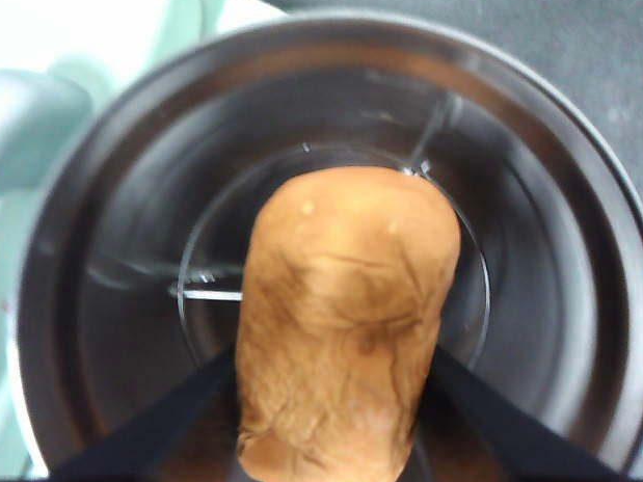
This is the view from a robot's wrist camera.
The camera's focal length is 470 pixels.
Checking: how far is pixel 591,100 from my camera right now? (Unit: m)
0.237 m

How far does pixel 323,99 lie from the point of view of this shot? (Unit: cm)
12.1 cm

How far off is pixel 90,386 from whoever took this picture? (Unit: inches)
4.7 in

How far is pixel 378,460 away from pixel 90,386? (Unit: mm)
75 mm

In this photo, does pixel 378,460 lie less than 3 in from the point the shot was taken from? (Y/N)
N

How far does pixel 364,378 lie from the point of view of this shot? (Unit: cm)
9.1 cm

